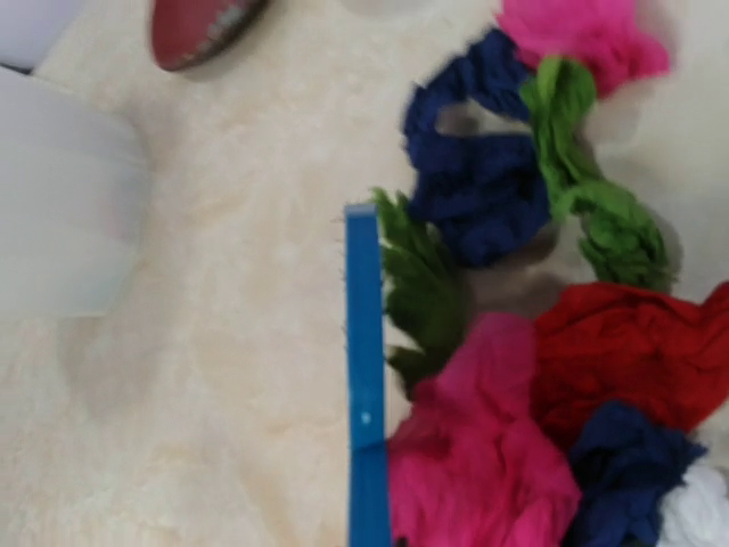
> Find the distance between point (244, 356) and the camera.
0.297m or so.
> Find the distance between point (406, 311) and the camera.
0.210m or so.
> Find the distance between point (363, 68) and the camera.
0.265m or so.
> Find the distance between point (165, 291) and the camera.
0.360m or so.
